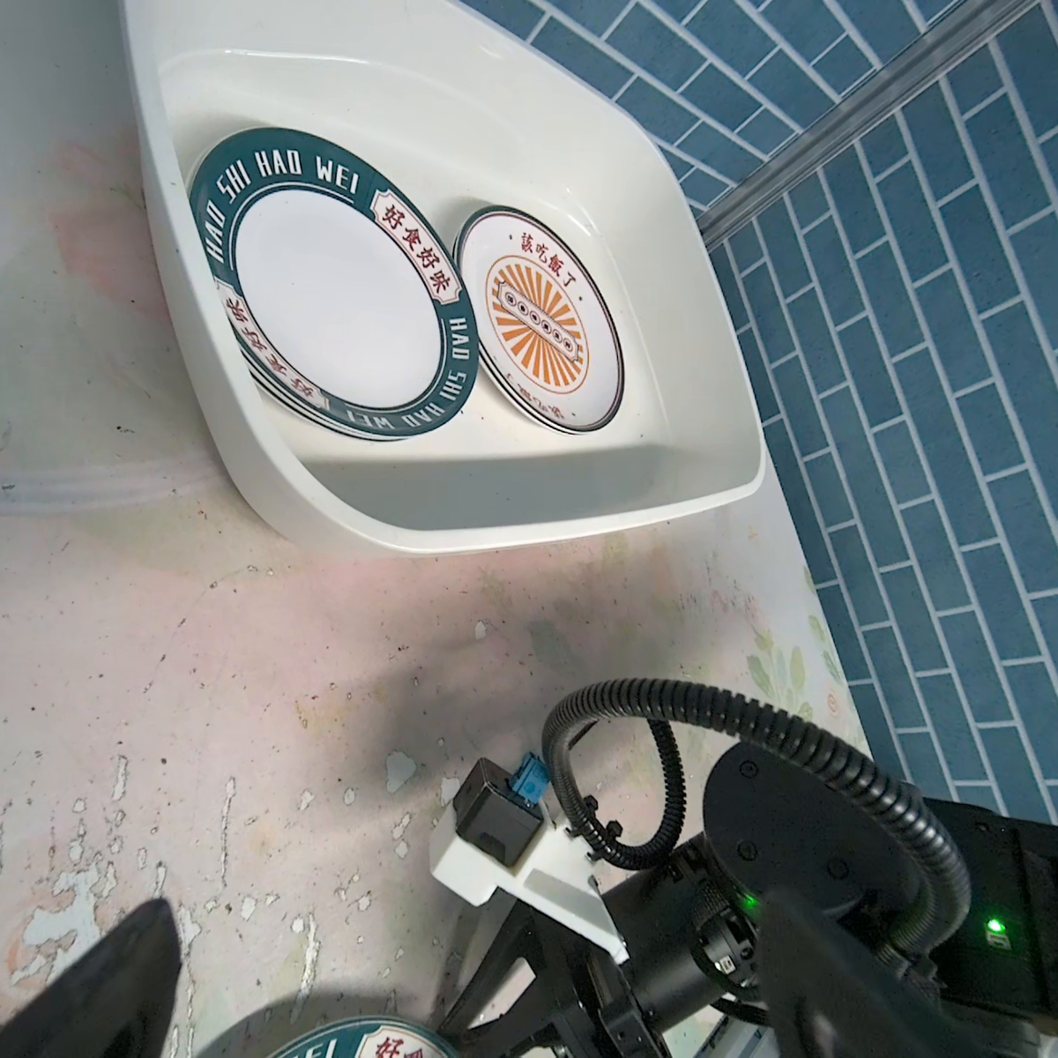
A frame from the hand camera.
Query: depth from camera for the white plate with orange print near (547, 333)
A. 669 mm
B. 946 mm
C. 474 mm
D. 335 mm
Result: C. 474 mm
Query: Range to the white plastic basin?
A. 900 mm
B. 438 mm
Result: B. 438 mm
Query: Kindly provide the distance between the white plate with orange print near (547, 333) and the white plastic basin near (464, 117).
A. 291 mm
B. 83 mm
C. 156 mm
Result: C. 156 mm
